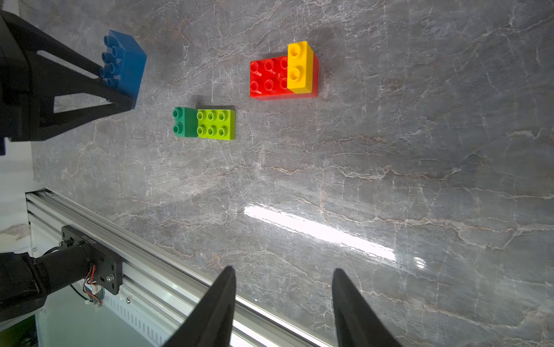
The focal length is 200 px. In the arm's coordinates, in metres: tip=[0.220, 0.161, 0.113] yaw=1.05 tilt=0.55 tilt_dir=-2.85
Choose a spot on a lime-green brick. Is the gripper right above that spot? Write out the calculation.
Lime-green brick: pixel (216, 121)
Spot straight below the gripper: (326, 213)
Error right in the picture ≈ -0.126 m
Error up in the picture ≈ 0.088 m
Picture right, in the arm's axes = (cos(yaw), sin(yaw)) = (cos(1.05), sin(1.05)) = (0.498, 0.867)
Picture up, in the arm's axes = (-sin(yaw), cos(yaw)) = (-0.867, 0.498)
Move = error right × picture right + error up × picture up = -0.126 × (0.498, 0.867) + 0.088 × (-0.867, 0.498) = (-0.139, -0.065) m
New position = tip + move = (0.220, 0.161) + (-0.139, -0.065) = (0.081, 0.096) m
Length of the move = √((-0.139)² + (-0.065)²) = 0.153 m
Lined up (within 0.02 m)? 0.153 ≥ 0.02, so no
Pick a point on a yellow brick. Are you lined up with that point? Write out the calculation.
Yellow brick: pixel (301, 53)
Spot straight below the gripper: (326, 213)
Error right in the picture ≈ -0.015 m
Error up in the picture ≈ 0.126 m
Picture right, in the arm's axes = (cos(yaw), sin(yaw)) = (cos(1.05), sin(1.05)) = (0.498, 0.867)
Picture up, in the arm's axes = (-sin(yaw), cos(yaw)) = (-0.867, 0.498)
Move = error right × picture right + error up × picture up = -0.015 × (0.498, 0.867) + 0.126 × (-0.867, 0.498) = (-0.117, 0.050) m
New position = tip + move = (0.220, 0.161) + (-0.117, 0.050) = (0.103, 0.211) m
Length of the move = √((-0.117)² + 0.050²) = 0.127 m
Lined up (within 0.02 m)? 0.127 ≥ 0.02, so no
